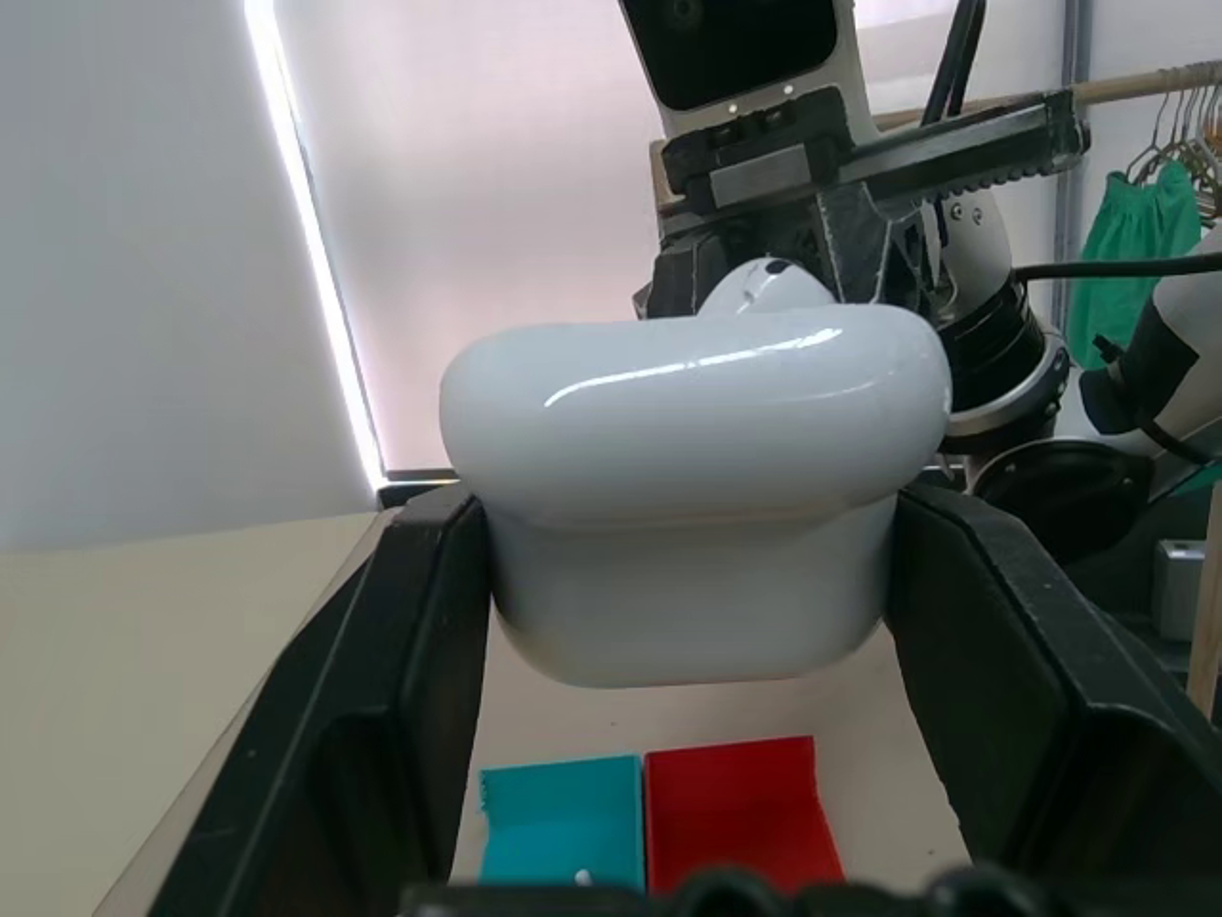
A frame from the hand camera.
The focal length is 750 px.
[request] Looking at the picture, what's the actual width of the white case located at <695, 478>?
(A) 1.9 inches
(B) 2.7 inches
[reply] A
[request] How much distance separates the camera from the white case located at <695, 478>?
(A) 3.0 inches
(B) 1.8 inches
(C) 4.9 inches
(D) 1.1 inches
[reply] A
